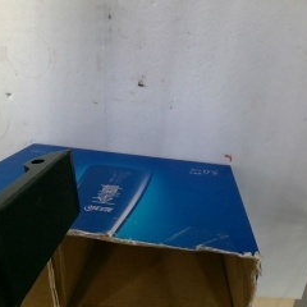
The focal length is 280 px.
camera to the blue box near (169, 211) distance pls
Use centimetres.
Roughly 23.1 centimetres
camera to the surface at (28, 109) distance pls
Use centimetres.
Roughly 34.2 centimetres
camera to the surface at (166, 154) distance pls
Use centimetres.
Roughly 34.3 centimetres
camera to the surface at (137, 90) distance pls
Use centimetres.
Roughly 32.0 centimetres
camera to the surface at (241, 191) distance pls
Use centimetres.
Roughly 34.9 centimetres
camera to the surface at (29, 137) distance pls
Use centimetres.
Roughly 35.4 centimetres
